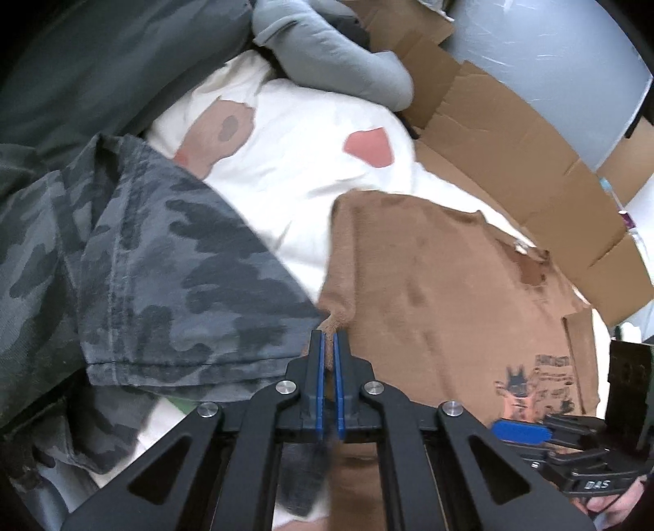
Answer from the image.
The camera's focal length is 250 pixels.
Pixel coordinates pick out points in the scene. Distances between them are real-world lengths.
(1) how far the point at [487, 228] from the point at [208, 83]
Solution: around 38.9 cm
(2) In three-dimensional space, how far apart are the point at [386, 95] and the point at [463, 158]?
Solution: around 24.2 cm
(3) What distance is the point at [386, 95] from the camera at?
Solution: around 25.5 cm
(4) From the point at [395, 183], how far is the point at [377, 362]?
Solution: around 18.4 cm
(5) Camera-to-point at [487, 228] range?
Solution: around 28.3 cm
